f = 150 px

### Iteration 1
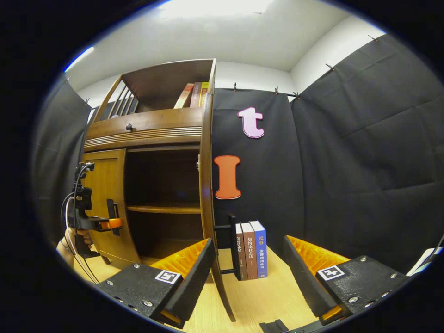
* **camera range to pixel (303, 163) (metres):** 0.968
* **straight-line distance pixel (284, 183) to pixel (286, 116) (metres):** 0.648

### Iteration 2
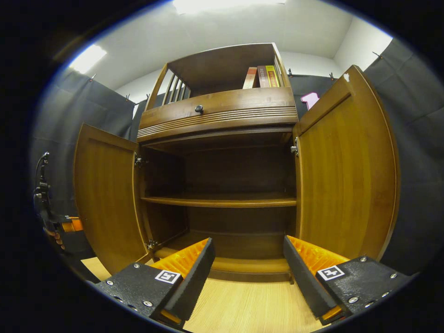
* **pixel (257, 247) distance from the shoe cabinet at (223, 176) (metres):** 0.457

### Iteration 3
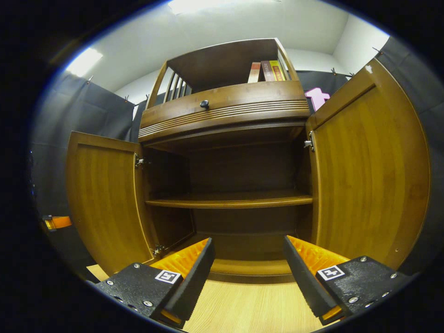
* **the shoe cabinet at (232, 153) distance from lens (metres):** 0.782
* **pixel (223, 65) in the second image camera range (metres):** 0.699
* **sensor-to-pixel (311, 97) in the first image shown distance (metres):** 0.903
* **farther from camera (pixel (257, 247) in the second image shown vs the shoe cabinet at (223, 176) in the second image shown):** shoe cabinet at (223, 176) in the second image shown
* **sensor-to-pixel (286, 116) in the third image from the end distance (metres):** 1.092
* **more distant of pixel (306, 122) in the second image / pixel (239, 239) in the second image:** pixel (239, 239) in the second image
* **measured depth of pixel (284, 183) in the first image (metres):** 0.952
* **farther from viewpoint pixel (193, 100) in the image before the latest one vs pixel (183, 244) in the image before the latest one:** pixel (183, 244) in the image before the latest one
